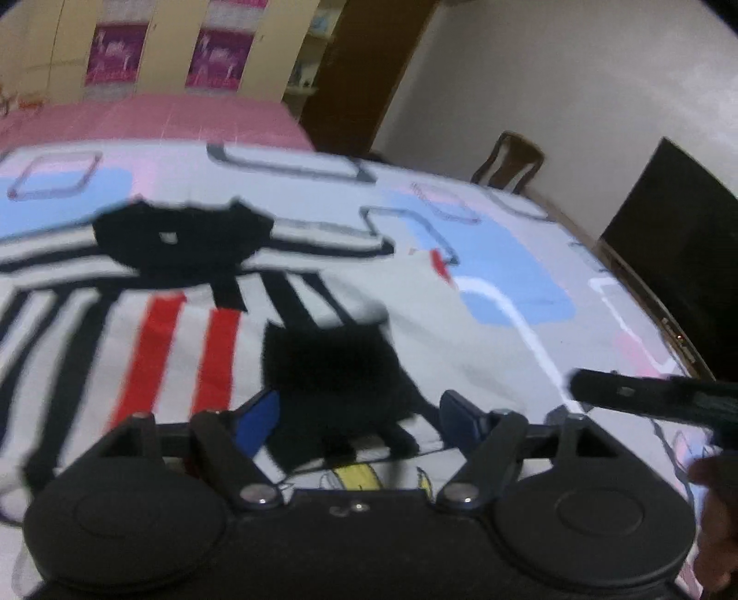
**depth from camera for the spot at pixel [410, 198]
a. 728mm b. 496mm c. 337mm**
b

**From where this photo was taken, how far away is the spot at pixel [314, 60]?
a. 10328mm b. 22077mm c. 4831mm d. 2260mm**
d

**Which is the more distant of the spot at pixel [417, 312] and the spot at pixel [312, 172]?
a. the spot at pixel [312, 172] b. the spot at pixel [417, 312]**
a

